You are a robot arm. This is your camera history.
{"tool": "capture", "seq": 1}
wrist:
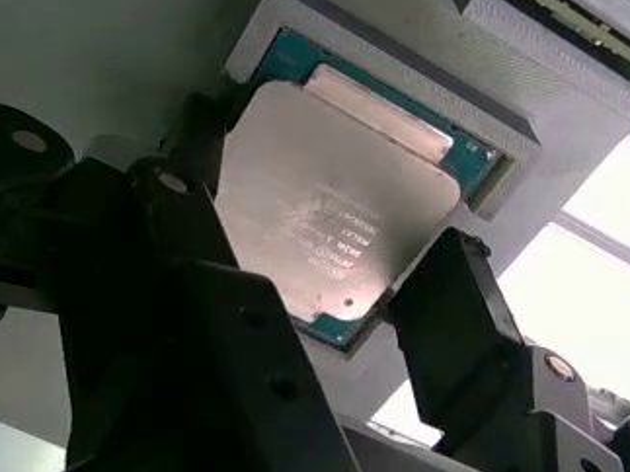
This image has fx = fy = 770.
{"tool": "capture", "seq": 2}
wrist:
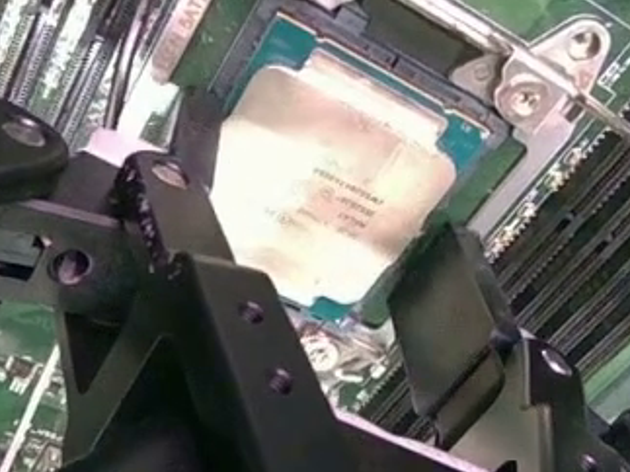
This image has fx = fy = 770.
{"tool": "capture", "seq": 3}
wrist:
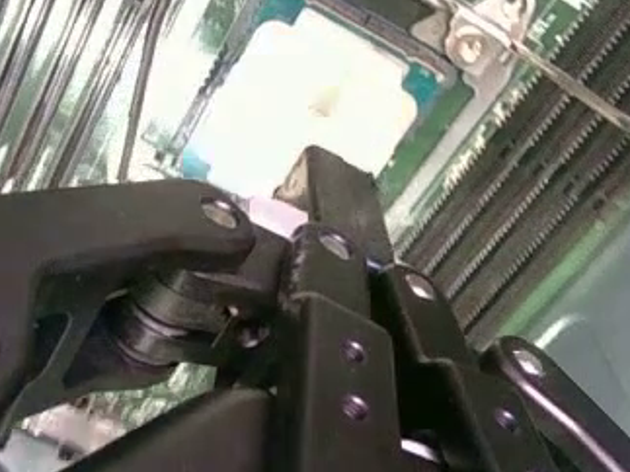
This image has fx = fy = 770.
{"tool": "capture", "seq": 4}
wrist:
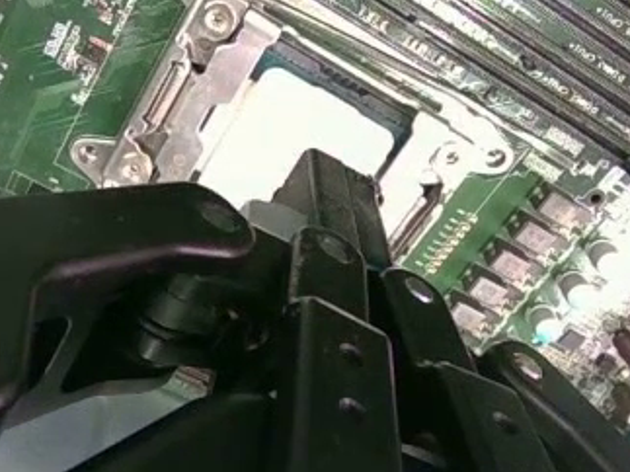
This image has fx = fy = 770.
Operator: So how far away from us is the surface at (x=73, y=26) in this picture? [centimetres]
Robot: 19.1 centimetres
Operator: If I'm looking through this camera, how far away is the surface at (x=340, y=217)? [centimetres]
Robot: 14.0 centimetres
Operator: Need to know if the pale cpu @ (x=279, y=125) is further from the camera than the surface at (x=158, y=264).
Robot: Yes
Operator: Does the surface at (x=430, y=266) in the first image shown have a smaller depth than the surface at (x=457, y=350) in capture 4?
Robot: No
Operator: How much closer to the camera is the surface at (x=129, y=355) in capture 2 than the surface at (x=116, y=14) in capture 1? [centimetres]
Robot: 4.5 centimetres
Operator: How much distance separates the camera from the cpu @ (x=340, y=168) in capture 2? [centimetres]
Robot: 14.4 centimetres
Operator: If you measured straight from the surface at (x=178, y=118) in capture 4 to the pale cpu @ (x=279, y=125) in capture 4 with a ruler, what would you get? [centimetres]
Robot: 2.6 centimetres
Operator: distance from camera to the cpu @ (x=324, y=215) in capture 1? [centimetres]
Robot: 14.5 centimetres
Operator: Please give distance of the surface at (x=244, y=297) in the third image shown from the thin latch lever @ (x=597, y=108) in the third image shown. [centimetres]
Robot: 12.3 centimetres
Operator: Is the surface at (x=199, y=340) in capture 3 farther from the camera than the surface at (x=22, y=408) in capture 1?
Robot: No
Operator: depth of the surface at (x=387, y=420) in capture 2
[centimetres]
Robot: 19.0 centimetres
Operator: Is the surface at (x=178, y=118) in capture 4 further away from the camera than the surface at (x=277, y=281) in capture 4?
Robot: Yes
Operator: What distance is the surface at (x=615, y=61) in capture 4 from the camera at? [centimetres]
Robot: 19.8 centimetres
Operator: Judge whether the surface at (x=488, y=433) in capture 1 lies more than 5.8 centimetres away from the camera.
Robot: Yes
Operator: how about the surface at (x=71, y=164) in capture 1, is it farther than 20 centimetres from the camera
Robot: No
